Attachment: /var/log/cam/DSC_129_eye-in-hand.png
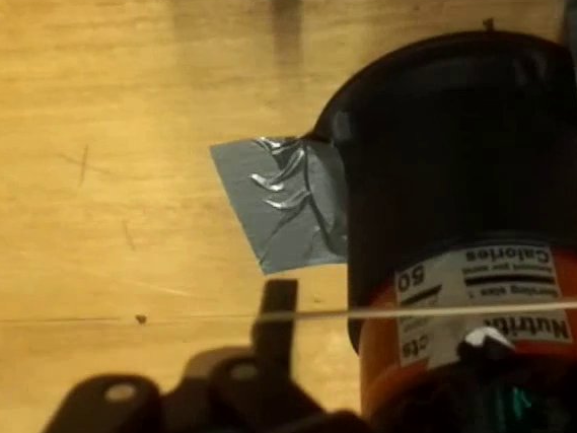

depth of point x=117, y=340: 14.2 inches
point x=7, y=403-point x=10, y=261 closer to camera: point x=10, y=261
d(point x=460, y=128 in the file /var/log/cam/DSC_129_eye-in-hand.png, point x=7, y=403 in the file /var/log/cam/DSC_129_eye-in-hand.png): 12.3 inches
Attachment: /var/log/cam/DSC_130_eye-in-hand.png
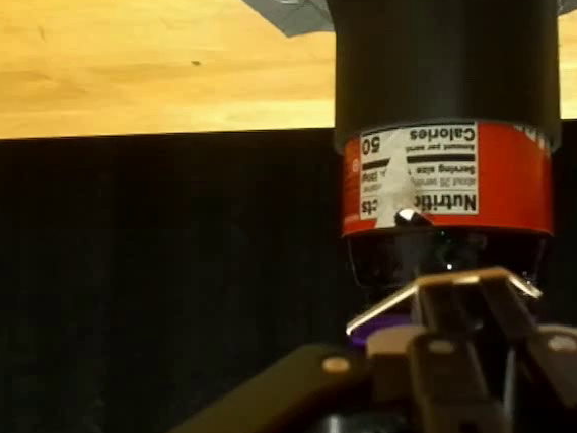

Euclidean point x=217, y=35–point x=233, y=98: 4.4 inches
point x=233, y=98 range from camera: 18.4 inches
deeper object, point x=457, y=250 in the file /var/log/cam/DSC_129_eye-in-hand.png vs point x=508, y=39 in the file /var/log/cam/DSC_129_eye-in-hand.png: point x=508, y=39 in the file /var/log/cam/DSC_129_eye-in-hand.png
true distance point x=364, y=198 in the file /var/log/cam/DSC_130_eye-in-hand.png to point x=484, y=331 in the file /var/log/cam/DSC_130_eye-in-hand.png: 4.3 inches
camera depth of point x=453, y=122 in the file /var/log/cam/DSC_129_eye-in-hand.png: 8.5 inches
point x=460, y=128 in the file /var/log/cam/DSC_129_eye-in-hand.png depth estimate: 8.4 inches
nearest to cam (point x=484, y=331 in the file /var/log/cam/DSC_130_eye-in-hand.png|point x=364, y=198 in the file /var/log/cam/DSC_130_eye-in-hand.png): point x=484, y=331 in the file /var/log/cam/DSC_130_eye-in-hand.png
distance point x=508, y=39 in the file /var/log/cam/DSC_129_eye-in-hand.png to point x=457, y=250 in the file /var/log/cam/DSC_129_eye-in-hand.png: 2.9 inches
